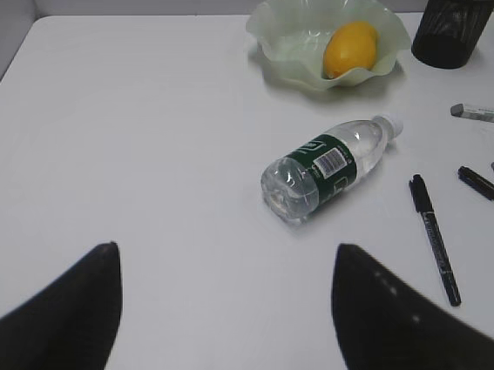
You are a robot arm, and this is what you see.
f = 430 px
> What depth does the camera see the bottle at? Answer in centimeters.
39.4
> For this image, determine the depth of the black pen seen at [419, 192]. Answer in centimeters.
43.9
> Edge to edge, how wide is the bottle? Answer in centimeters.
5.6
